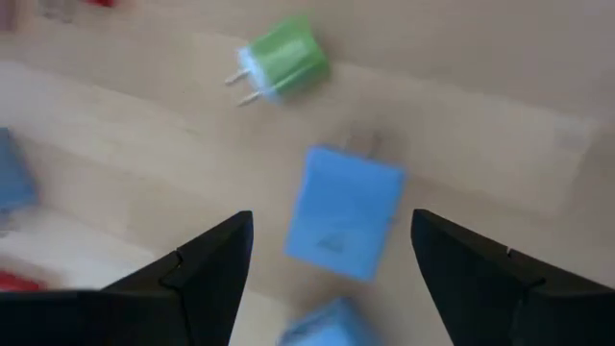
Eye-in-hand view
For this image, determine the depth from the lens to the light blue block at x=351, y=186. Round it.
The depth is 14 cm.
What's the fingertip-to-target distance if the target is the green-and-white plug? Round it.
About 8 cm straight-line.
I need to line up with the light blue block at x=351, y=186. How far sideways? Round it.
Should be 1 cm right.
